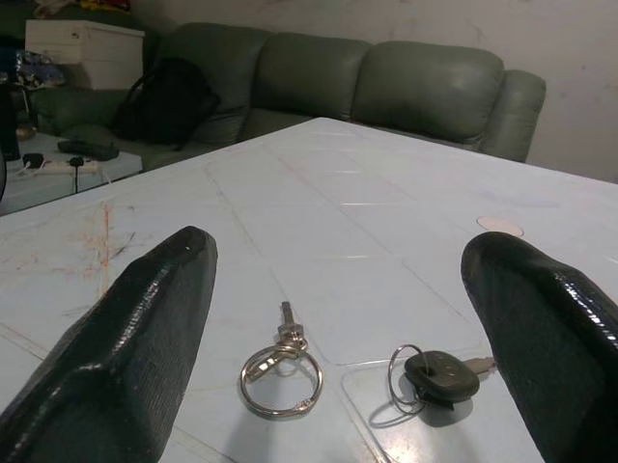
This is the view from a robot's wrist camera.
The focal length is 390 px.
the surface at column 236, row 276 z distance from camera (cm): 29
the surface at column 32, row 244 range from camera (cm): 30
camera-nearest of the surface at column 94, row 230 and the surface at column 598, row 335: surface at column 598, row 335
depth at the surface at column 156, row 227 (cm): 34
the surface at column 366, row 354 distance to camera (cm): 24
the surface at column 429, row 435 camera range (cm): 19
